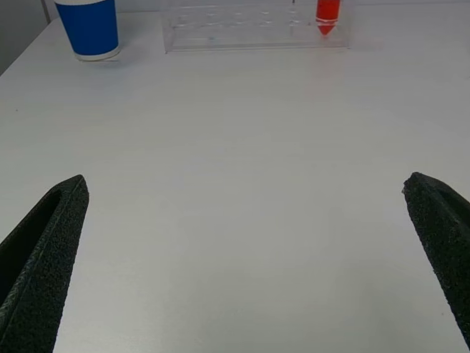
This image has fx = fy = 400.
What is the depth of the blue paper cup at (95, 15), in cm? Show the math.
Physical size ~ 6.4 cm
Edges: (61, 19), (115, 14)
Size in the image = sqrt((115 - 61)**2 + (19 - 14)**2) = 54 px
Depth = focal length * physical size / size in the image = 400 * 6.4 / 54 = 47.4 cm
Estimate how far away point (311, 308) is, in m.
0.237
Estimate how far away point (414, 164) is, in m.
0.331
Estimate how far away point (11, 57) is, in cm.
78.3
